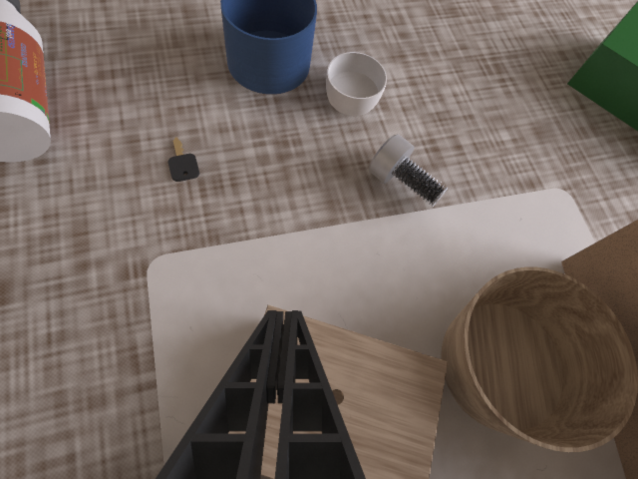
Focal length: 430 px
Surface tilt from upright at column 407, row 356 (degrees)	90
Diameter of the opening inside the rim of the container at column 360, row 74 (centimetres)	5.1
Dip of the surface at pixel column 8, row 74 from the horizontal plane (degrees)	34
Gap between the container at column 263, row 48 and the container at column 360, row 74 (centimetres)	2.0
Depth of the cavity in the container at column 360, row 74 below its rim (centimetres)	2.0
